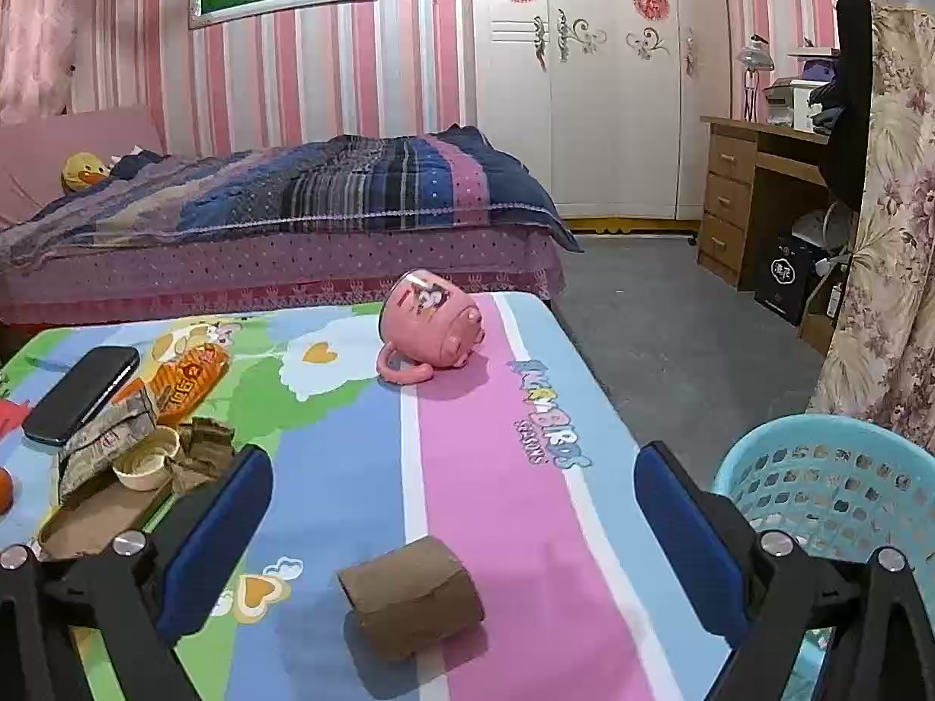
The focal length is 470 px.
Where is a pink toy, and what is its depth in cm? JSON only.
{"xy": [430, 321], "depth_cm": 39.2}
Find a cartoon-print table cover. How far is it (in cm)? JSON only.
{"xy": [590, 662], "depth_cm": 17.0}
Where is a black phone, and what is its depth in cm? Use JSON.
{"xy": [107, 366], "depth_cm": 39.8}
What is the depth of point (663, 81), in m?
2.252
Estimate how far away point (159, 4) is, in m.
2.330
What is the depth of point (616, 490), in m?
0.278
